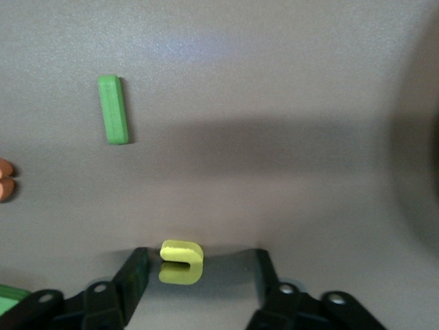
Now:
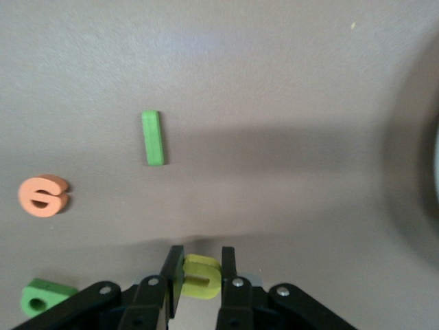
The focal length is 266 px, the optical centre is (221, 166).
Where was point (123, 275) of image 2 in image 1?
[87, 274]
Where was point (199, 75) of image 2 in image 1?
[170, 31]
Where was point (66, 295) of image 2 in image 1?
[16, 301]
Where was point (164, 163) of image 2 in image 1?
[128, 141]
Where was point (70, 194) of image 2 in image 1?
[17, 179]
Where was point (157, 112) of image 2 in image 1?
[118, 78]
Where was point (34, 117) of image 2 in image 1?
out of view
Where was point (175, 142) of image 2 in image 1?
[142, 116]
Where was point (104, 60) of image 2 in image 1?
[50, 11]
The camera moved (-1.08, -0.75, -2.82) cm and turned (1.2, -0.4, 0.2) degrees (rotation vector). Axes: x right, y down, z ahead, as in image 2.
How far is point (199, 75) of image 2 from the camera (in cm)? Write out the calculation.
In image 1: (170, 31)
Lens distortion: small
With the camera's turn undone = (170, 31) rotated by (-1.2, 0.4, -0.2) degrees = (172, 38)
Parallax in y = 38 - 75 = -37 px
Pixels from centre = 38 - 166 = -128 px
Depth = (focal length * move down - pixels from centre * move ahead) / parallax = (266 * (-0.75) - (-128) * (-2.82)) / (-37) = (-199.5 - 360.96) / (-37) = -560.46 / (-37) = 15.1 cm
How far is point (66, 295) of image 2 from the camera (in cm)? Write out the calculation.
In image 1: (16, 301)
Lens distortion: small
With the camera's turn undone = (16, 301) rotated by (-1.2, 0.4, -0.2) degrees = (17, 308)
Parallax in x = 17 - 66 = -49 px
Pixels from centre = 17 - 221 = -204 px
Depth = (focal length * move right - pixels from centre * move ahead) / parallax = (266 * (-1.08) - (-204) * (-2.82)) / (-49) = (-287.28 - 575.28) / (-49) = -862.56 / (-49) = 17.6 cm
